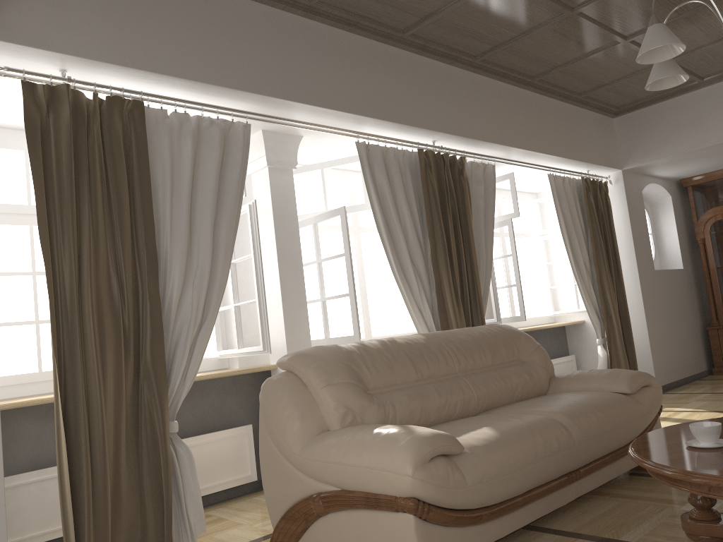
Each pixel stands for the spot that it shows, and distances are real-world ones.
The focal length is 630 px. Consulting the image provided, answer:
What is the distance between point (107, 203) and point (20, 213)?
2.92ft

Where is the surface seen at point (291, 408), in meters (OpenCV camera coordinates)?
(-0.30, 0.60, 2.72)

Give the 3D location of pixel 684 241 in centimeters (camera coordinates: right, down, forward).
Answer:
(379, -35, 735)

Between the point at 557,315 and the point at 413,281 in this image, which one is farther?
the point at 557,315

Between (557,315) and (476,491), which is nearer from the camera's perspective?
(476,491)

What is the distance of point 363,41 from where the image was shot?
410cm

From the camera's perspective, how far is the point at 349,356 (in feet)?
9.62

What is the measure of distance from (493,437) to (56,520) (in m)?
2.25

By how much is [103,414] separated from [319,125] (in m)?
2.09

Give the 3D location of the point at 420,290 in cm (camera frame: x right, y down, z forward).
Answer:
(41, 13, 435)

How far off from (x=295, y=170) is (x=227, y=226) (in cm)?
143

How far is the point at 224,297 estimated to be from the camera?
13.9 ft

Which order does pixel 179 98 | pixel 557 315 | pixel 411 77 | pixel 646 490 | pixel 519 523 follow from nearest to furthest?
pixel 519 523 < pixel 646 490 < pixel 179 98 < pixel 411 77 < pixel 557 315

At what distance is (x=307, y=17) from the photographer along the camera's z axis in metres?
3.77

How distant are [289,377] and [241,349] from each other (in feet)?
3.40

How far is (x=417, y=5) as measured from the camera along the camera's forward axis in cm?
388

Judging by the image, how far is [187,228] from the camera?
10.5ft

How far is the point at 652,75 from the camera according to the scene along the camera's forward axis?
2.56 m

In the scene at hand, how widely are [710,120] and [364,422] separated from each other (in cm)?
498

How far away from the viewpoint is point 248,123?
387cm

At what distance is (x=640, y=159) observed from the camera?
20.8 ft

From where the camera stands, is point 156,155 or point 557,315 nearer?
point 156,155

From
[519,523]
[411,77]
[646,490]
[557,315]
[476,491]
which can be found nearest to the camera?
[476,491]
